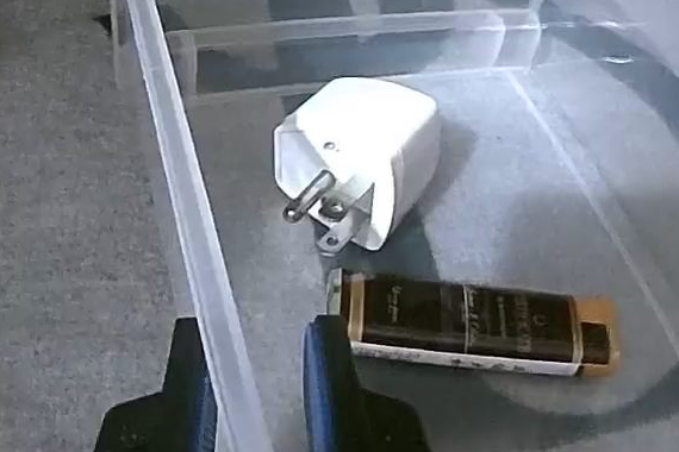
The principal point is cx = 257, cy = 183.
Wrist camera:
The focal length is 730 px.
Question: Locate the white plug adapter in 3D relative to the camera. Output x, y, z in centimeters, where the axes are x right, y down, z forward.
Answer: (2.4, 0.1, 18.3)

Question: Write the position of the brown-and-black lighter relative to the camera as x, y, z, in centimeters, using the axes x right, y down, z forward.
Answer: (5.4, 4.3, 17.5)

